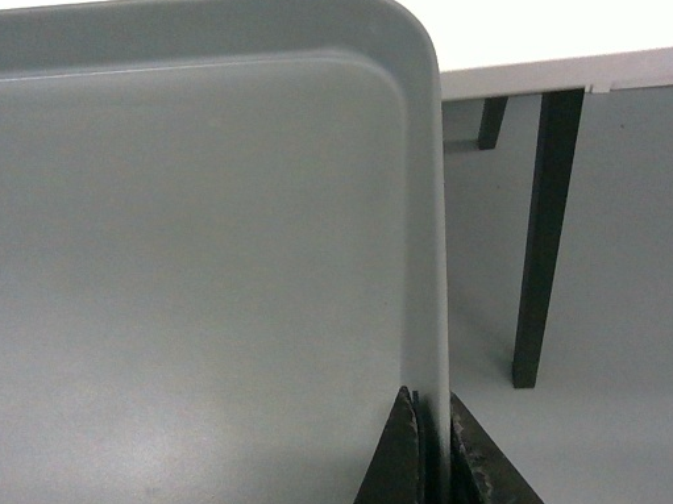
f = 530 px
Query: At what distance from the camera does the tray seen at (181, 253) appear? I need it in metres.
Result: 0.132 m
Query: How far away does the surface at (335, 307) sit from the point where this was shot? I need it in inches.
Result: 4.7 in
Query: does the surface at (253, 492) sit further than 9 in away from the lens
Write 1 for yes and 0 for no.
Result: 0
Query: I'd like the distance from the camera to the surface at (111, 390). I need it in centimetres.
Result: 11.5 cm
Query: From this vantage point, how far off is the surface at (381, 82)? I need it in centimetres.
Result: 15.3 cm
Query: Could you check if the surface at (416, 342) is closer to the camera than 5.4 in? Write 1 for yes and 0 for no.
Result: 1
